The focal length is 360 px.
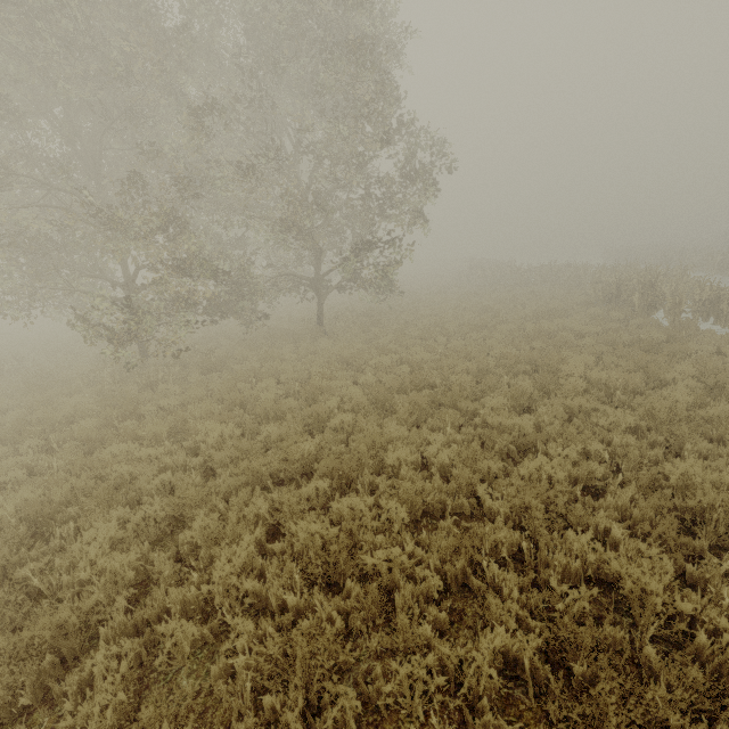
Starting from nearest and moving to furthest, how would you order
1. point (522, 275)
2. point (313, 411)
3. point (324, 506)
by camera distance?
point (324, 506) < point (313, 411) < point (522, 275)

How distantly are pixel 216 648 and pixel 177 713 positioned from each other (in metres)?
0.82

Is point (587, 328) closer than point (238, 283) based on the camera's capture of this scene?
Yes

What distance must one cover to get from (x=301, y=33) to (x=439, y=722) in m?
15.3

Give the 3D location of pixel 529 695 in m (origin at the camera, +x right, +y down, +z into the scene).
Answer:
(1.46, 2.93, 3.22)

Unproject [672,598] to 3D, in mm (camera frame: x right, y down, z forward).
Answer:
(3069, 2332, 3631)

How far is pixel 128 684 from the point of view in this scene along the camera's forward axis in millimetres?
3316

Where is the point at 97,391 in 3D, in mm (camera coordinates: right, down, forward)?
(-8061, 808, 11000)

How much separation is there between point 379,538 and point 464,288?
27.0m

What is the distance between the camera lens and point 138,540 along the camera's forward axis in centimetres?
507

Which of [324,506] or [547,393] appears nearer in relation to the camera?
[324,506]

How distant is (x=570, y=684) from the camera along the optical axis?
3285 millimetres

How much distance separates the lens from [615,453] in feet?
21.0

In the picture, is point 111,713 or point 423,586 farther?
point 423,586

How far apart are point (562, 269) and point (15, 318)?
30.9 m

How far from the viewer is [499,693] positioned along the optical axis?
326 cm

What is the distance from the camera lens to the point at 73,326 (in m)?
10.9

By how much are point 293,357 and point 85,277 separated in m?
8.46

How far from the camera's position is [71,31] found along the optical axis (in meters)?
9.04

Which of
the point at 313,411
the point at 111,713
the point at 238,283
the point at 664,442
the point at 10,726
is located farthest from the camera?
the point at 238,283

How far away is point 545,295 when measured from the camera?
2169cm

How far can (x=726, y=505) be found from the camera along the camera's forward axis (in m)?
4.74
